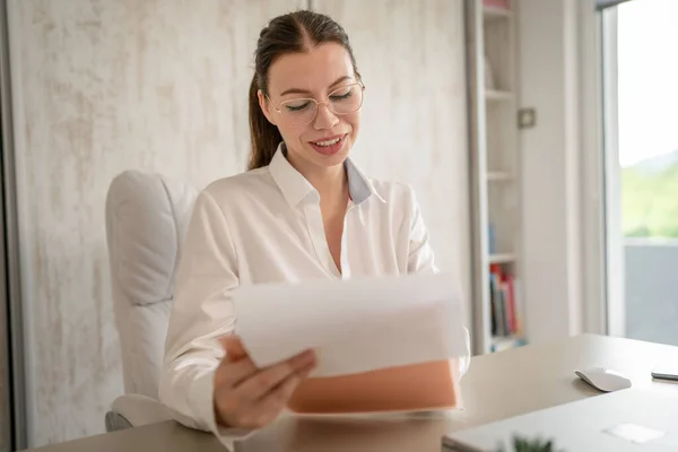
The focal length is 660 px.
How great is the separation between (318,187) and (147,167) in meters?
1.00

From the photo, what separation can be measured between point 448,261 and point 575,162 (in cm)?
79

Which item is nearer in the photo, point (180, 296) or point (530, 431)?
point (530, 431)

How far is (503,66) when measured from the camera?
3.22m

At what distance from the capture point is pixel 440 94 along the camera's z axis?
2.81 m

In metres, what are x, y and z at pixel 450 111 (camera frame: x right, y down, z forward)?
(0.48, -0.49, 2.85)

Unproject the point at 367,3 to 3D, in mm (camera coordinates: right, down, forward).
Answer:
(113, -872, 2605)

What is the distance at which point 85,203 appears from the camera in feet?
6.73

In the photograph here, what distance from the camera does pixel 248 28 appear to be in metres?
2.34

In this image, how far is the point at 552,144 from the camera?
3.04 metres

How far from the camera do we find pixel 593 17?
296 cm

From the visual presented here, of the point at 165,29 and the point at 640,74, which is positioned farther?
the point at 640,74

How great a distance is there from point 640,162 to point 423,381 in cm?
244

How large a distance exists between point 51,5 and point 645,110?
7.79ft

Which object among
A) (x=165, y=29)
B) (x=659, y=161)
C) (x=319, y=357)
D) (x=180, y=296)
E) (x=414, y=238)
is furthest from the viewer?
(x=659, y=161)

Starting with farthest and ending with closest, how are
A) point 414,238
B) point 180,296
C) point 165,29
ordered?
1. point 165,29
2. point 414,238
3. point 180,296

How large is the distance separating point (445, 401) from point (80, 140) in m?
1.56

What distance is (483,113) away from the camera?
2891 mm

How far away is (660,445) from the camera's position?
0.69m

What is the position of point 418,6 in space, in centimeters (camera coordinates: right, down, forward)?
(33, -91, 274)

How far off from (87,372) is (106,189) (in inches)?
22.6

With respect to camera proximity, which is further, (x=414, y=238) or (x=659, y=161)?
(x=659, y=161)

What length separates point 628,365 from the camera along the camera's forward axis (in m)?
1.16
